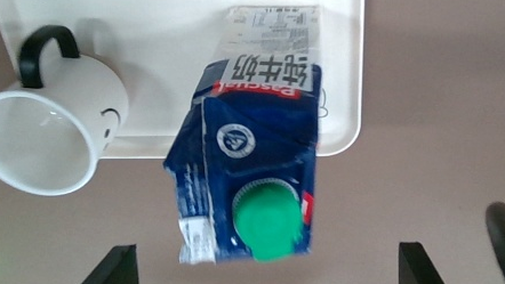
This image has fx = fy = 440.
I'm curious how long the cup is. Reply in plain English. The longest side of the cup is approximately 11.8 centimetres.
What width must the gripper clear to close on the cup? Reply in plain English. The true width of the cup is 7.9 centimetres.
